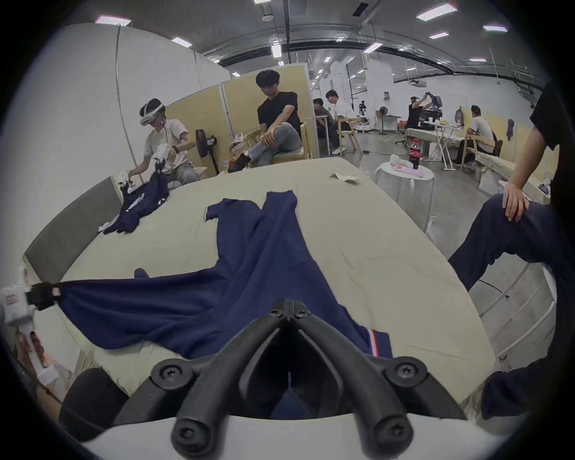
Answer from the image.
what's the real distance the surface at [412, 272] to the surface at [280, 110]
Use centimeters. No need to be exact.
About 159 cm.

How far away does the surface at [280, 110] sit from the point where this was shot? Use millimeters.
Roughly 1305 mm from the viewpoint.

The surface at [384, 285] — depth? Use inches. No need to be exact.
Close to 10 in.

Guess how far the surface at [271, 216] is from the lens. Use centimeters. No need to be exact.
Its depth is about 46 cm.

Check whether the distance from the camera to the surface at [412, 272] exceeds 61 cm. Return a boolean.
False

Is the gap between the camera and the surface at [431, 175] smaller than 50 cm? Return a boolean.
False

